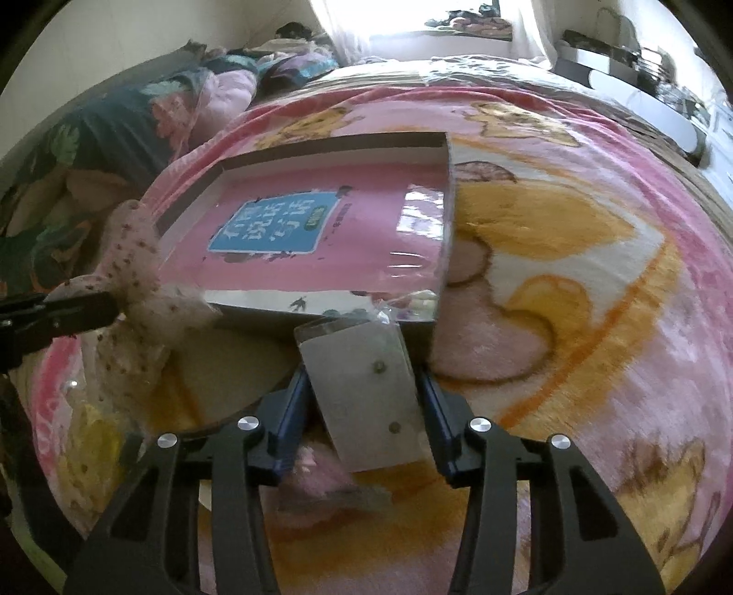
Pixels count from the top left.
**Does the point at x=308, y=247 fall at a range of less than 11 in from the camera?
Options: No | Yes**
Yes

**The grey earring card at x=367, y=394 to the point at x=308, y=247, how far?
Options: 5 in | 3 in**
5 in

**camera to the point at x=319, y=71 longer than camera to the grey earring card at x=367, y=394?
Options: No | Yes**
Yes

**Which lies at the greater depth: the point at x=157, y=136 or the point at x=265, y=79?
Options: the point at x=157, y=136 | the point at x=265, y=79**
the point at x=265, y=79

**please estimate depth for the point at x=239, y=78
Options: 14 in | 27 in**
27 in

